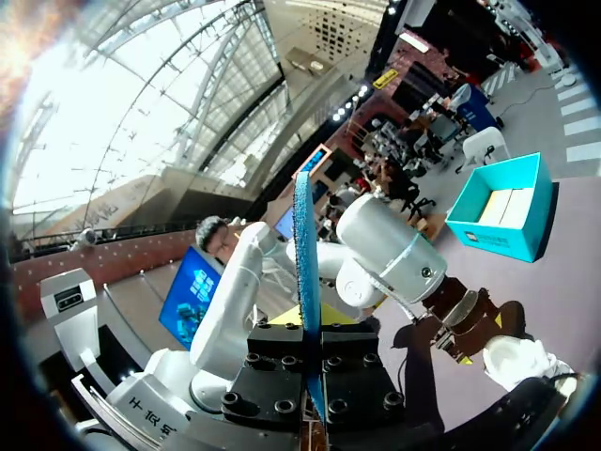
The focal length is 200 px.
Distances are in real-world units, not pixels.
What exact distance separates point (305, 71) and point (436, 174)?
200.24 inches

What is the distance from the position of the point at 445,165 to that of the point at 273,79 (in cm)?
553.2

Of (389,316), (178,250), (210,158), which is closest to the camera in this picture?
(389,316)

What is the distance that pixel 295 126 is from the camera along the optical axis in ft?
19.69

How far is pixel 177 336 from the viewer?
1336 millimetres

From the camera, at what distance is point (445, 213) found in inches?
86.73

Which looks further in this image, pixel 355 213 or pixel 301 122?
pixel 301 122

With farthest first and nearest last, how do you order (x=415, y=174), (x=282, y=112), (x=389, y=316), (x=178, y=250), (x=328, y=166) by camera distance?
1. (x=328, y=166)
2. (x=282, y=112)
3. (x=415, y=174)
4. (x=178, y=250)
5. (x=389, y=316)

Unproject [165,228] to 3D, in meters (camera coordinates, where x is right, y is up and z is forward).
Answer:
(-3.636, 0.057, 3.876)

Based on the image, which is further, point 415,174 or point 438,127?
point 415,174

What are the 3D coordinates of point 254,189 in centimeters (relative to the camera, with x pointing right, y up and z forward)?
(-220.1, 153.9, 695.9)

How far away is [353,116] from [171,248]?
21.213 ft

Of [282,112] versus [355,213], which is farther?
[282,112]

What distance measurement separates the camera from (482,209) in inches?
23.76

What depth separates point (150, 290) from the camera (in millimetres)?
2016

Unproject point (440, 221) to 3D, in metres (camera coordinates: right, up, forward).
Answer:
(1.666, 0.129, 2.213)

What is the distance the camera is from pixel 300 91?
5243 mm

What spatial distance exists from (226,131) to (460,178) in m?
5.82

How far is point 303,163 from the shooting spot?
6.98 m

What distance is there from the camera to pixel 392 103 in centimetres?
478.1

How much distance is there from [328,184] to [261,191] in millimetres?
2532

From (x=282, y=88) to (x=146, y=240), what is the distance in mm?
5788

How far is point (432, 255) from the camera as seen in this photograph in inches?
10.38
